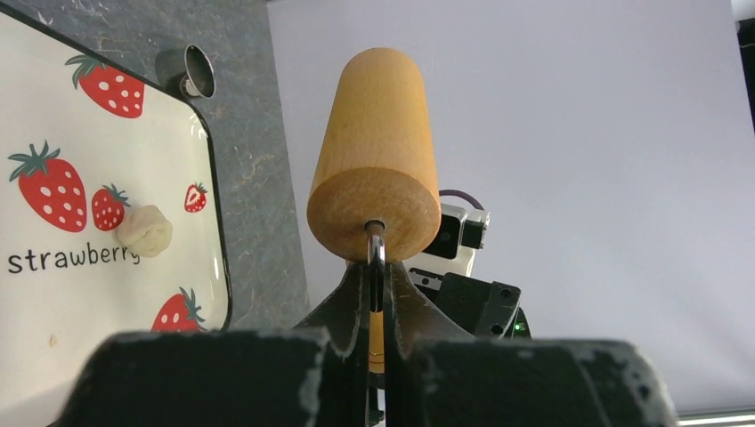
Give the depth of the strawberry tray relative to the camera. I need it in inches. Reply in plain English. By my estimate, the strawberry tray is 12.5 inches from the camera.
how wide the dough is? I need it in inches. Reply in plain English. The estimated width of the dough is 1.5 inches.
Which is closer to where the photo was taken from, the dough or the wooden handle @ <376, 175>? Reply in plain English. When the dough and the wooden handle @ <376, 175> are compared by distance to the camera, the closer is the wooden handle.
